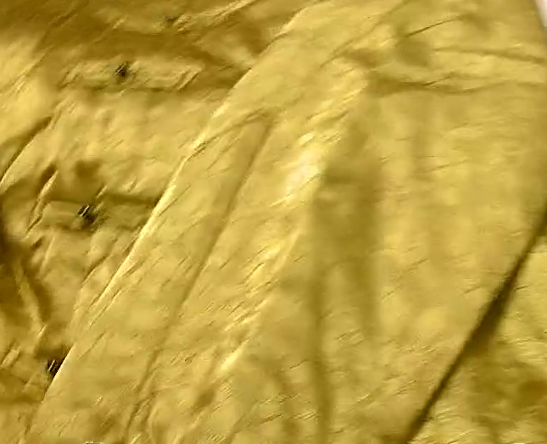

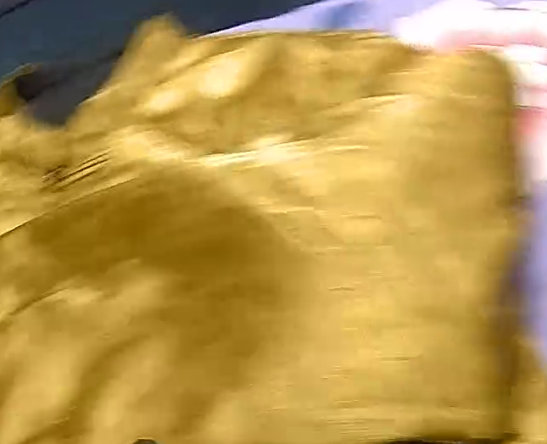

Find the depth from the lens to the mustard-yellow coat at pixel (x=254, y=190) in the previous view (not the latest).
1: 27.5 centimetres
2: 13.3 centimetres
1
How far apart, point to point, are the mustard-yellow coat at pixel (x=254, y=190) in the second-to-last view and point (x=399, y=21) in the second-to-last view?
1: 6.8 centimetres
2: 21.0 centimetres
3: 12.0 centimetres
3
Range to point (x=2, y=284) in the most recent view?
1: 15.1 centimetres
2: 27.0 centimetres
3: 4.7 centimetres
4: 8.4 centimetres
2
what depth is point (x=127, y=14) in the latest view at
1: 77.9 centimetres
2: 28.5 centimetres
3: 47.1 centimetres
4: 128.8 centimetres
1
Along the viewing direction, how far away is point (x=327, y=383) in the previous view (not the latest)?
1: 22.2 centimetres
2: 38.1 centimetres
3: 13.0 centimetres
1
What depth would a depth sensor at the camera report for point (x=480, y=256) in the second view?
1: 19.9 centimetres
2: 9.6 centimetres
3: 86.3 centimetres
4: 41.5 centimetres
1
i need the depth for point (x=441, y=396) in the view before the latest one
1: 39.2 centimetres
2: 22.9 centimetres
2
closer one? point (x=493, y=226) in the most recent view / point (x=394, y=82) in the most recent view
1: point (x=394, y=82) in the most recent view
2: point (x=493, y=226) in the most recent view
2
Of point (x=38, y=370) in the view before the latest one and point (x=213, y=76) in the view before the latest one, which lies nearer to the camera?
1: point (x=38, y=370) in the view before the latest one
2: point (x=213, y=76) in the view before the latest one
1
